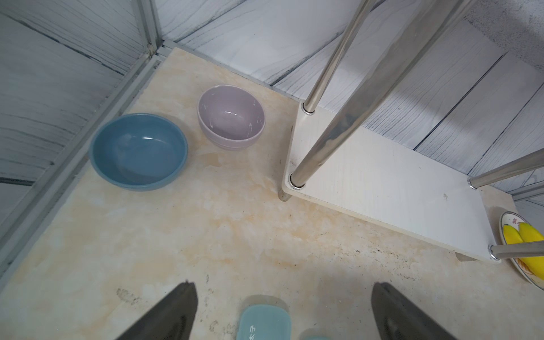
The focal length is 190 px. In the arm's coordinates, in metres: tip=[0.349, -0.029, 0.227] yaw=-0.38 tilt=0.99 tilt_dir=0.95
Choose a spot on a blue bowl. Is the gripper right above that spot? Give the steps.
Blue bowl: at (138, 148)
Where the gripper would land: (228, 286)
Gap right in the picture: about -0.161 m
Gap up in the picture: about 0.181 m
Picture right, in the arm's axes = (cos(yaw), sin(yaw)) = (cos(-0.38), sin(-0.38)) = (0.929, -0.371)
Picture up, in the arm's axes = (-sin(yaw), cos(yaw)) = (0.371, 0.929)
Move = gap right * picture right + gap up * picture up = -0.161 * (0.929, -0.371) + 0.181 * (0.371, 0.929) = (-0.082, 0.228) m
New position = tip + move = (0.349, -0.029) + (-0.082, 0.228) = (0.267, 0.199) m
Distance to move = sqrt((-0.082)^2 + 0.228^2) = 0.242 m
Lined up (within 0.02 m)? 0.242 >= 0.02, so no
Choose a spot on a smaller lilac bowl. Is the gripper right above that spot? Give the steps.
Smaller lilac bowl: at (231, 112)
Where the gripper would land: (228, 286)
Gap right in the picture: about -0.030 m
Gap up in the picture: about 0.274 m
Picture right, in the arm's axes = (cos(yaw), sin(yaw)) = (cos(-0.38), sin(-0.38)) = (0.929, -0.371)
Picture up, in the arm's axes = (-sin(yaw), cos(yaw)) = (0.371, 0.929)
Move = gap right * picture right + gap up * picture up = -0.030 * (0.929, -0.371) + 0.274 * (0.371, 0.929) = (0.074, 0.266) m
New position = tip + move = (0.349, -0.029) + (0.074, 0.266) = (0.423, 0.237) m
Distance to move = sqrt(0.074^2 + 0.266^2) = 0.276 m
Lined up (within 0.02 m)? 0.276 >= 0.02, so no
